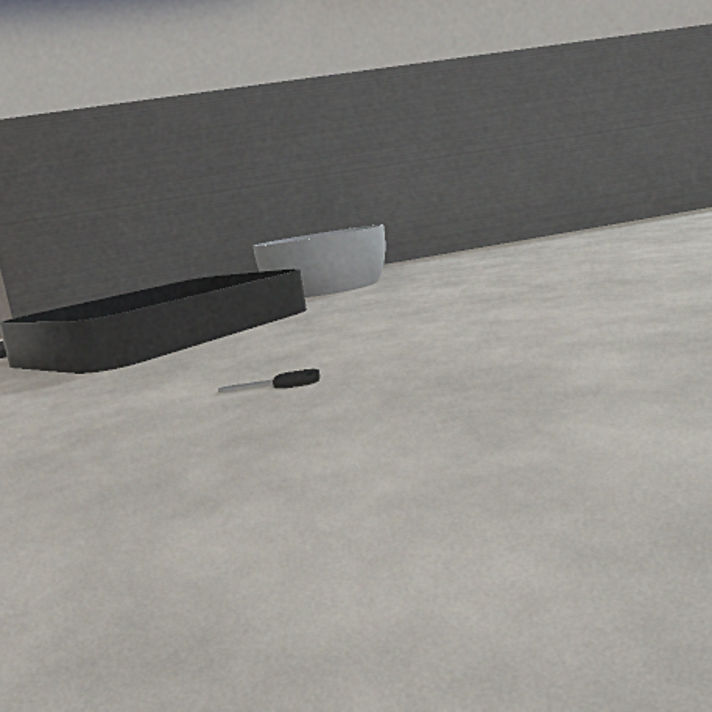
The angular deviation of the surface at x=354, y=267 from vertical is 16°.
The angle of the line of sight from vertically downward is 78°.
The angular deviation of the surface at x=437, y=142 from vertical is 0°.
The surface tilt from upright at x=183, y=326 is 0°.
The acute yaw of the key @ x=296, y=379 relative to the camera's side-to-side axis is 2°.
